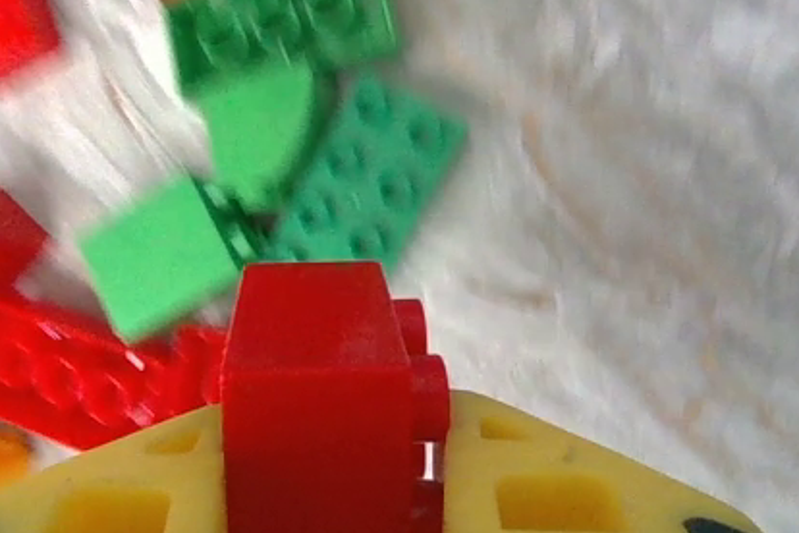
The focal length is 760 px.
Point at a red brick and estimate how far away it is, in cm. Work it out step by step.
Location: (317, 406)
Edge pixels: (222, 440), (423, 440)
Span in the image = 423 - 222 = 201 px
Physical span ≈ 2.0 cm
Depth = focal length · physical span / span in the image = 760 · 2.0 / 201 = 7.6 cm
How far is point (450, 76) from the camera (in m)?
0.22
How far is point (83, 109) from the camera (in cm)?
24.8
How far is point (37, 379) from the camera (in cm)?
21.7
